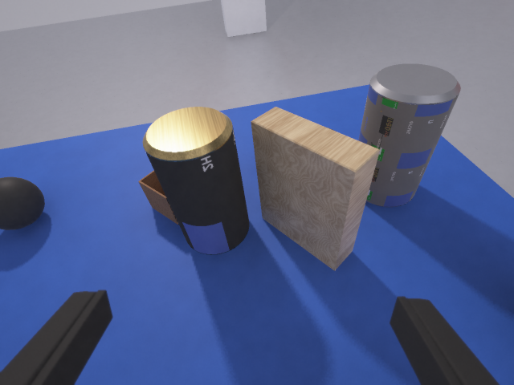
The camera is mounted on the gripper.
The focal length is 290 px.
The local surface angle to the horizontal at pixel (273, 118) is 0°.
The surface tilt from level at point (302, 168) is 90°.
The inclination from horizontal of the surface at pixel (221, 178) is 90°.
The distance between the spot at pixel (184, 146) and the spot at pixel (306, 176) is 0.09 m.
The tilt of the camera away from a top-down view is 45°.
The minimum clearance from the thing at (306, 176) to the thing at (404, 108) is 0.06 m.
